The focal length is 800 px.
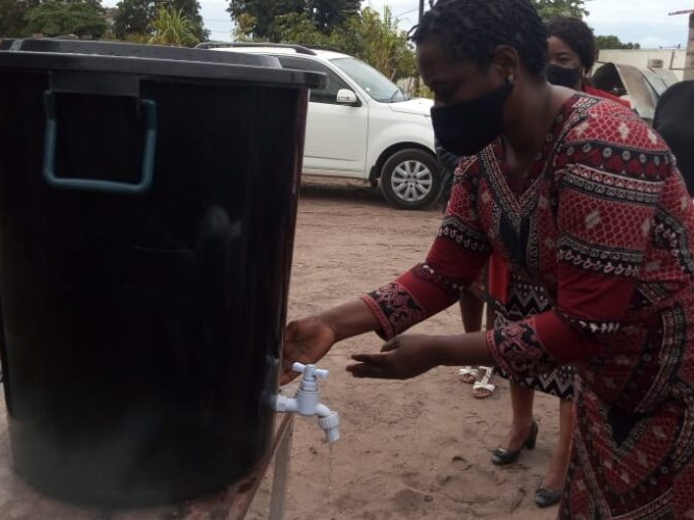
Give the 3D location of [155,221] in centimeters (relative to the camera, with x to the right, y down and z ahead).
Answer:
(-29, -6, 120)

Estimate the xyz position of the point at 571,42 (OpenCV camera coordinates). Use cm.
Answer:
(80, -77, 283)

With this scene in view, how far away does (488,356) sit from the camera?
1429 millimetres

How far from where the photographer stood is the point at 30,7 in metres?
30.4

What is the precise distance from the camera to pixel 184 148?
3.92 ft

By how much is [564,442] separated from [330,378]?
4.54ft

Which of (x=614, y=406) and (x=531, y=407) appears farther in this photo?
(x=531, y=407)

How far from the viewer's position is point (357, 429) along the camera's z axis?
3.36m

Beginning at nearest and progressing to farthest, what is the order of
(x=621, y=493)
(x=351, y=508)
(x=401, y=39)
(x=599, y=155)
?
(x=599, y=155) < (x=621, y=493) < (x=351, y=508) < (x=401, y=39)

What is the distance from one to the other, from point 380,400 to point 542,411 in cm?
73

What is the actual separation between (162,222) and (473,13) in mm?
602

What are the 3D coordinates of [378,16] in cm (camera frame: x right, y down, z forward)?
(69, -543, 1783)

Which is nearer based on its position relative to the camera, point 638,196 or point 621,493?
point 638,196

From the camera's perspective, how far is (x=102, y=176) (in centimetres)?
117

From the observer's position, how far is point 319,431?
10.9 ft

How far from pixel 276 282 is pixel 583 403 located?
0.73m

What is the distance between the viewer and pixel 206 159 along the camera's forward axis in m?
1.21

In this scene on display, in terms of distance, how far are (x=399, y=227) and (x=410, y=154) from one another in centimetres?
99

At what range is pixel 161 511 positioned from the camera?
1367mm

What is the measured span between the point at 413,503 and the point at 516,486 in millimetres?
412

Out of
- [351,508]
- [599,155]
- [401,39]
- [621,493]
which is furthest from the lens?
[401,39]

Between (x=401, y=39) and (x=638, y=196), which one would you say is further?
(x=401, y=39)

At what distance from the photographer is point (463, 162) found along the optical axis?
5.45 feet
